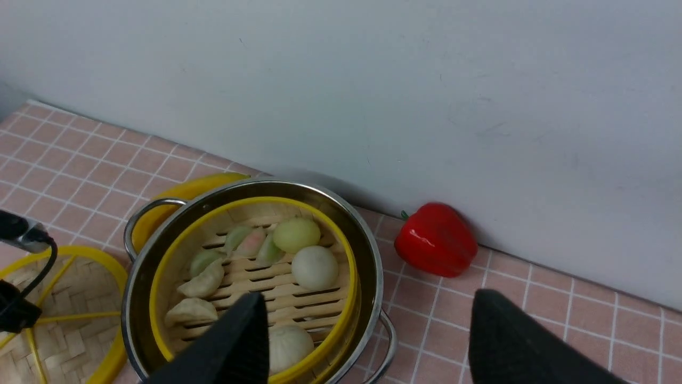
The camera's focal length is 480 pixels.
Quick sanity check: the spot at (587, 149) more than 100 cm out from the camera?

no

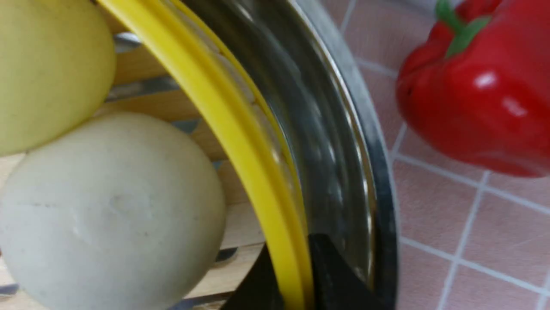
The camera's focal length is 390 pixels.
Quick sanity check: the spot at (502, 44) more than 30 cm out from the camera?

no

